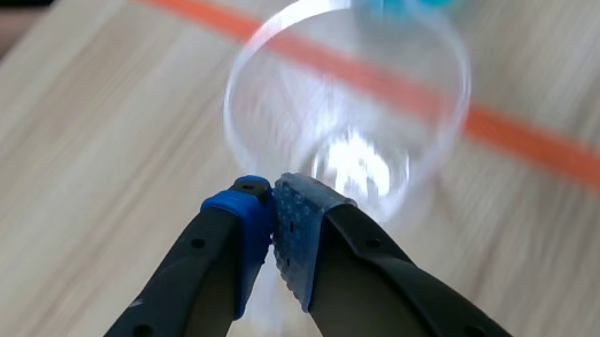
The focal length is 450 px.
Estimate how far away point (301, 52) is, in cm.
29.7
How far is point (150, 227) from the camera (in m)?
0.278
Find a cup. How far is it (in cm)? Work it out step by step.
Pixel: (346, 92)
Edges: (246, 44), (460, 125)
Size in pixels = √((460 − 246)² + (125 − 44)²) = 229 px
Actual size ≈ 14.4 cm
Distance from the camera = focal length × actual size / size in pixels = 450 × 14.4 / 229 = 28.3 cm
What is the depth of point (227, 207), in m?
0.106
